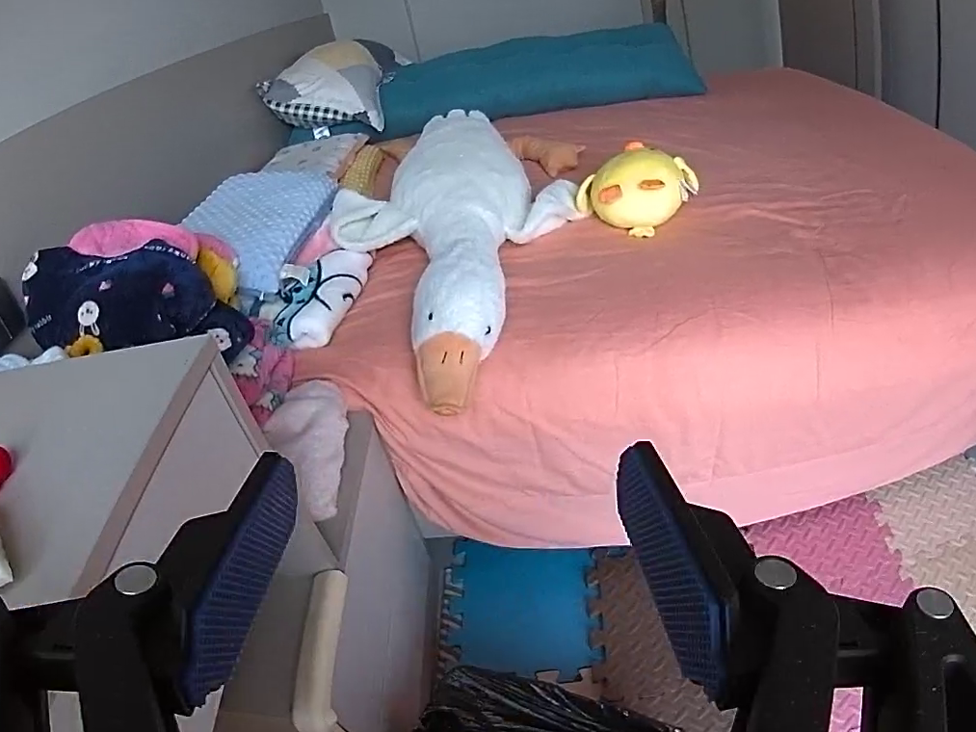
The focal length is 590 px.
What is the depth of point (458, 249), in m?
0.90
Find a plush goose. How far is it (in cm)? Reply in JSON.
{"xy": [458, 189], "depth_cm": 105.4}
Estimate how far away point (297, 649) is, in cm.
52.7
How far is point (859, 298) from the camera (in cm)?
76.5
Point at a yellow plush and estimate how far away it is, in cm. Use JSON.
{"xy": [640, 189], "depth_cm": 101.9}
